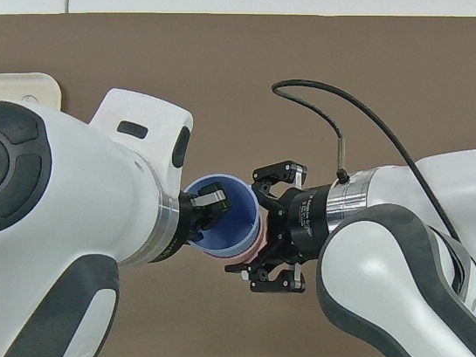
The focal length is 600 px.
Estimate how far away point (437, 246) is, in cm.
42.6
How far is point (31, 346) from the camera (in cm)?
32.1
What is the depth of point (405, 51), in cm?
89.3
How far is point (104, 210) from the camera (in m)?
0.333
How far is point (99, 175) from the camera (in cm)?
32.2
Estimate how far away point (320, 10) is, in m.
0.902
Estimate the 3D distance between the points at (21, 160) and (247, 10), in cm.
70.3
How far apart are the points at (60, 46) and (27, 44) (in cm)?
5.1
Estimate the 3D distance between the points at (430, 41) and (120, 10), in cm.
46.5
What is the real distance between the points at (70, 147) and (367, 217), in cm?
20.5
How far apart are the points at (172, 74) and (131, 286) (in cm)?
32.0
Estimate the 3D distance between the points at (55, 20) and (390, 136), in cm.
53.2
